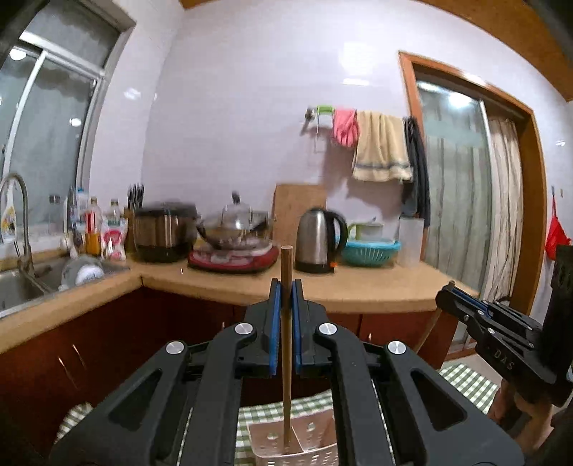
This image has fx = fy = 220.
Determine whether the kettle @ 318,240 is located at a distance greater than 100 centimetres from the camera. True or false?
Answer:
False.
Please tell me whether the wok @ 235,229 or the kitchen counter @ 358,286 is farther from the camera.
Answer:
The wok.
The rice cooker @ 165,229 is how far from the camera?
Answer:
76.1 centimetres.
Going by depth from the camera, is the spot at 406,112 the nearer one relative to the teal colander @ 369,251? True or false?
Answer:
False.
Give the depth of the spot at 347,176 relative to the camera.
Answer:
107.3 centimetres.
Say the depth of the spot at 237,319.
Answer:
60.5 centimetres.
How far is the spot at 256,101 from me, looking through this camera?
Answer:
109.3 centimetres.
